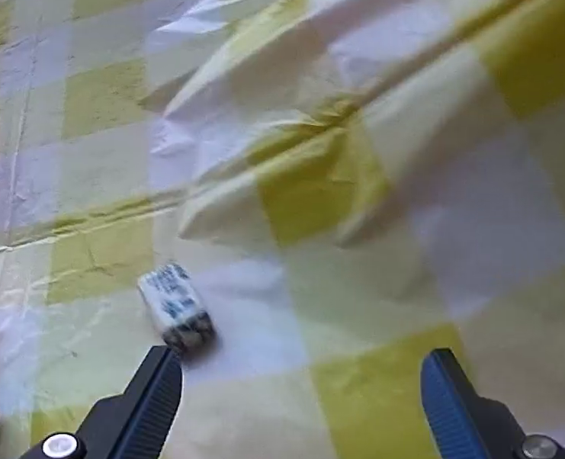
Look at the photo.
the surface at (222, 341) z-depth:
0.177 m.
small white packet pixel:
(178, 309)
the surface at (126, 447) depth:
0.080 m.
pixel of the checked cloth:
(524, 187)
